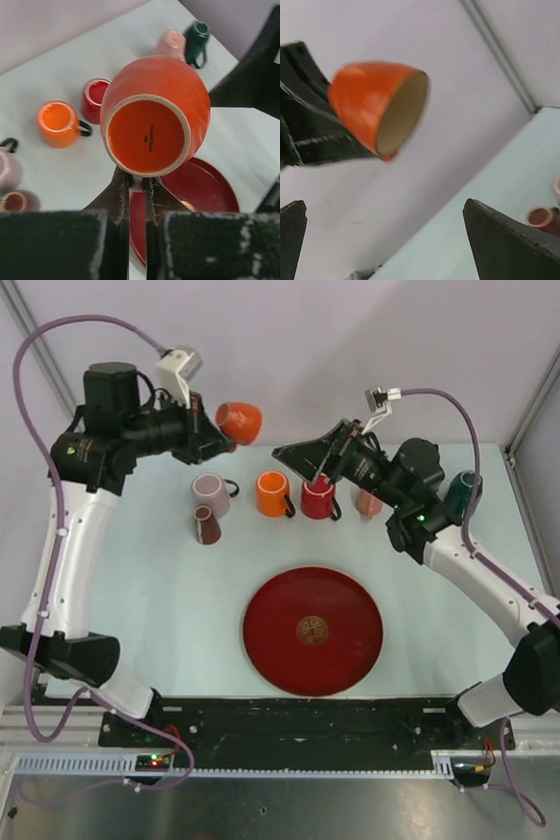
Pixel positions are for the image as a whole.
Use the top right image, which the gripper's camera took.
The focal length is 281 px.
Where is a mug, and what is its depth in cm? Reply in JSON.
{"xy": [372, 104], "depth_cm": 17.4}
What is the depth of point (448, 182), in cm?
83.1
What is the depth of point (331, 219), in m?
0.784
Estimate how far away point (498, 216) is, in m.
0.112
